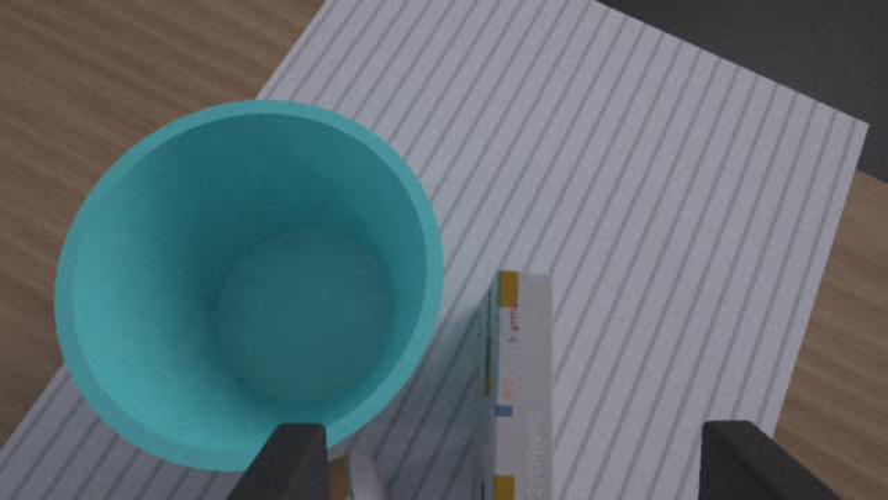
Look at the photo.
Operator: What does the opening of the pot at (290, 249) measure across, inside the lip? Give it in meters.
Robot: 0.094
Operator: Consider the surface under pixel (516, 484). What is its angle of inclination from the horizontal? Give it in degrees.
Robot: 0
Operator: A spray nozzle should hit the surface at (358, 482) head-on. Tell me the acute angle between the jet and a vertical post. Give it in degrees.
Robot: 67
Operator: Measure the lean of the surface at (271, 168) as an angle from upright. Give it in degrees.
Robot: 10
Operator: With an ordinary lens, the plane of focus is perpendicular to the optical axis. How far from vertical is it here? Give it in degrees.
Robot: 73
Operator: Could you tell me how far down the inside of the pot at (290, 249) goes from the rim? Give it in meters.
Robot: 0.069
